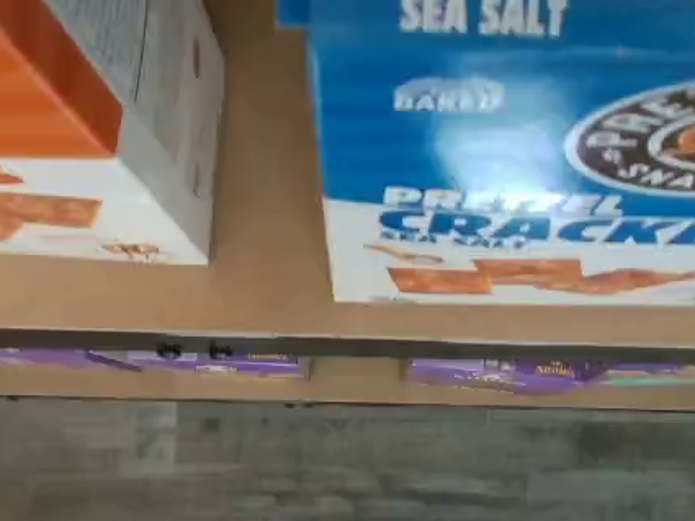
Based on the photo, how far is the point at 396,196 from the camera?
0.200 meters

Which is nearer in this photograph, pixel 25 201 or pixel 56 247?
pixel 25 201

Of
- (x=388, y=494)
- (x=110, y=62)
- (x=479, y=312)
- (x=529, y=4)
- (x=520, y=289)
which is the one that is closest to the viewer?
(x=529, y=4)

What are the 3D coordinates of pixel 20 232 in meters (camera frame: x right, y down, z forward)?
(-0.095, -0.008, 0.288)

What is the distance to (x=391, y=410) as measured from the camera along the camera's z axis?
1.034m

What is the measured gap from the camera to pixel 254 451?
102.9cm

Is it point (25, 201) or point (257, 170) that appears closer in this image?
point (25, 201)

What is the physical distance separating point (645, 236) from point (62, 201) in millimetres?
141

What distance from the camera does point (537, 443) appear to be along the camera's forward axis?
1024 mm

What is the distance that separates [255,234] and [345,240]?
102 millimetres

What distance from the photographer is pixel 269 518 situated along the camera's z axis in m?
1.016

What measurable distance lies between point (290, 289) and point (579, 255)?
0.395 ft

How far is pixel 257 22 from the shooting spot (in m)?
0.351

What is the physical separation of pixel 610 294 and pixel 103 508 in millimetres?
830

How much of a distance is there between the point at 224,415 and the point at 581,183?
88.5cm

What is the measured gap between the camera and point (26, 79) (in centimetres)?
16.4

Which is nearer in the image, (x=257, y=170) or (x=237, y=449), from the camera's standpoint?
(x=257, y=170)

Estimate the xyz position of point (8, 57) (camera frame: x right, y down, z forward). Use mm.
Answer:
(-52, -31, 155)

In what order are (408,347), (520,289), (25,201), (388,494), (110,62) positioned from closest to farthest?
(110,62) → (25,201) → (520,289) → (408,347) → (388,494)

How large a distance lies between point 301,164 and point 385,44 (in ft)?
0.690

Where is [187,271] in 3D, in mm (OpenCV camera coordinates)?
(-55, 4, 337)

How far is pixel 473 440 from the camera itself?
3.368 ft

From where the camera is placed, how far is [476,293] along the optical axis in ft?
1.004
